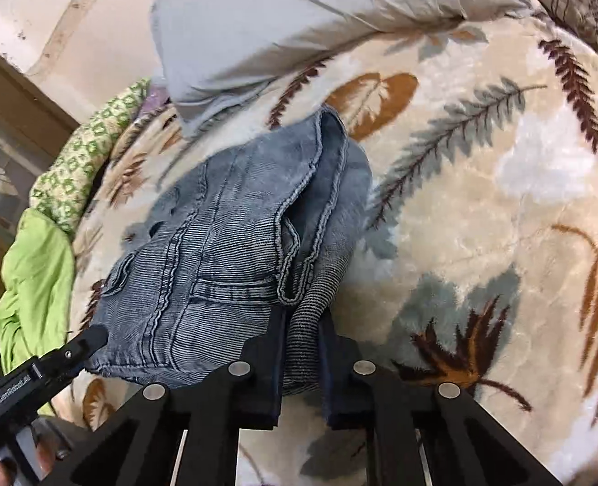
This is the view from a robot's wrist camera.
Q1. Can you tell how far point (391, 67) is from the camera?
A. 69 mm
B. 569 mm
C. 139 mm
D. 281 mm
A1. D

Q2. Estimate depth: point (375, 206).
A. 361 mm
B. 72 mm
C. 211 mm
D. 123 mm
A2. C

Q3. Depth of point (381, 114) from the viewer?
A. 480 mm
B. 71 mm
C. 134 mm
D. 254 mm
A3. D

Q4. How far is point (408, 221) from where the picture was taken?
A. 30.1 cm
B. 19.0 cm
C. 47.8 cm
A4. B

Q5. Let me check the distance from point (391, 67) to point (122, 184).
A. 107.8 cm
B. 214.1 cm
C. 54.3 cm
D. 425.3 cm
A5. C

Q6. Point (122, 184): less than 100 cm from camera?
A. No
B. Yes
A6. B

